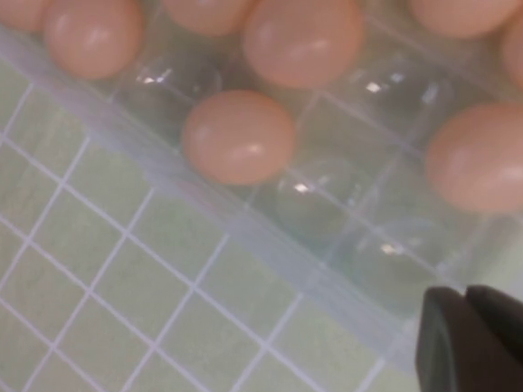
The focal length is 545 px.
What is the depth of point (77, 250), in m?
0.321
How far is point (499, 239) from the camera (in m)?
0.250
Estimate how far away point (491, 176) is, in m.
0.214
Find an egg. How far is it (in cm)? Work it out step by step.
Position in the image: (239, 136)
Edges: (238, 91), (238, 184)
Apparent size = 184 - 91 = 93 px
Physical size ≈ 4.1 cm
Depth = focal length · physical size / apparent size = 545 · 4.1 / 93 = 24.0 cm
